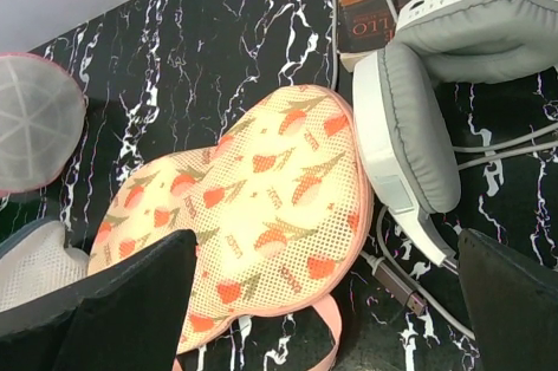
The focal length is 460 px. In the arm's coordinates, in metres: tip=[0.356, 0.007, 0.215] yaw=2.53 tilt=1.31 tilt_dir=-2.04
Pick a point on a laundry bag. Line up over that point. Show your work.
Laundry bag: at (274, 201)
Spot straight below the gripper: (465, 310)
Gap right in the image ≈ -0.123 m
Gap up in the image ≈ 0.083 m
Image right, in the arm's axes = (cos(yaw), sin(yaw)) = (cos(2.53), sin(2.53)) = (-0.819, 0.574)
Image up, in the arm's axes = (-sin(yaw), cos(yaw)) = (-0.574, -0.819)
Move = gap right × image right + gap up × image up = -0.123 × (-0.819, 0.574) + 0.083 × (-0.574, -0.819) = (0.053, -0.139) m
New position = tip + move = (0.356, 0.007) + (0.053, -0.139) = (0.409, -0.132) m
Distance to move = √(0.053² + (-0.139)²) = 0.149 m
Lined up before the move (within 0.02 m)? 0.149 ≥ 0.02, so no
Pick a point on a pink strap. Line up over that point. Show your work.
Pink strap: at (328, 310)
Spot straight below the gripper: (465, 310)
Gap right in the image ≈ -0.096 m
Gap up in the image ≈ 0.005 m
Image right, in the arm's axes = (cos(yaw), sin(yaw)) = (cos(2.53), sin(2.53)) = (-0.819, 0.574)
Image up, in the arm's axes = (-sin(yaw), cos(yaw)) = (-0.574, -0.819)
Move = gap right × image right + gap up × image up = -0.096 × (-0.819, 0.574) + 0.005 × (-0.574, -0.819) = (0.076, -0.059) m
New position = tip + move = (0.356, 0.007) + (0.076, -0.059) = (0.432, -0.052) m
Distance to move = √(0.076² + (-0.059)²) = 0.096 m
Lined up before the move (within 0.02 m)? 0.096 ≥ 0.02, so no
